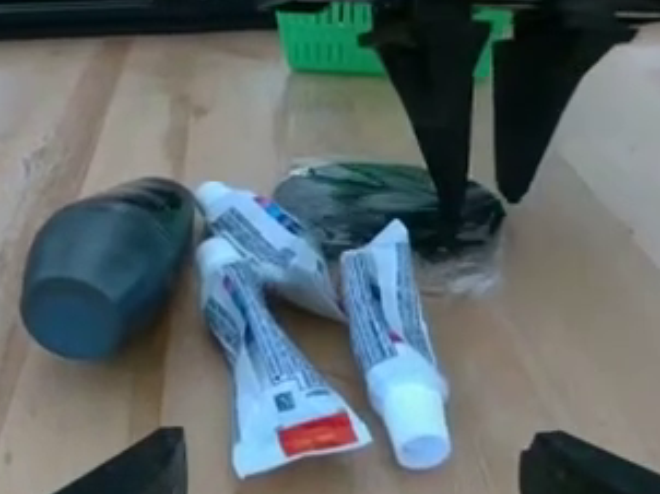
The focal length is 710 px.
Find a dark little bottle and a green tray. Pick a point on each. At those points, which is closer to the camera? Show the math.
Dark little bottle: at (108, 254), depth: about 21.4 cm
Green tray: at (315, 33), depth: about 42.1 cm
Depths: 21.4 < 42.1
Closer: dark little bottle
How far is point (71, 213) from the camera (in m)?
0.226
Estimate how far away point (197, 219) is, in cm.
29.3
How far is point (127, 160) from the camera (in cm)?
34.7
